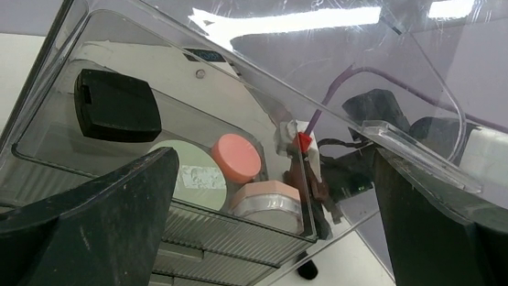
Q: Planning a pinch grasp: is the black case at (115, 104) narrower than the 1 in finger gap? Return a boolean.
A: False
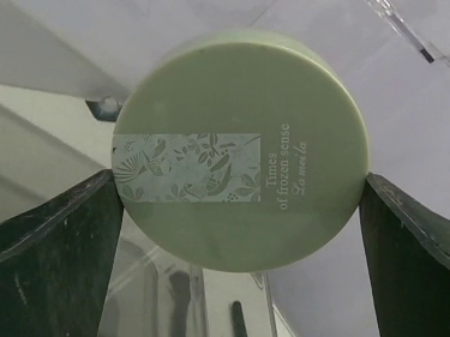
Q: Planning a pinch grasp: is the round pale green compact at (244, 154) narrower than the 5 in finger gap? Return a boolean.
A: True
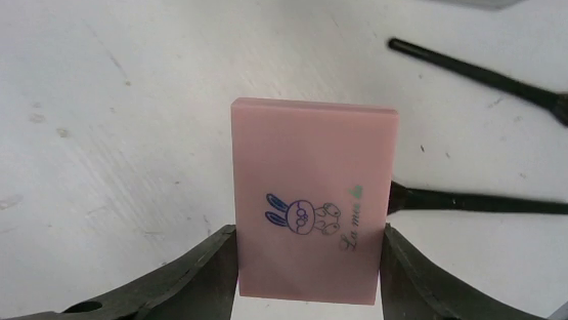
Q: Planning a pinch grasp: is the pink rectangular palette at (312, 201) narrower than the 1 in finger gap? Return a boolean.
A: False
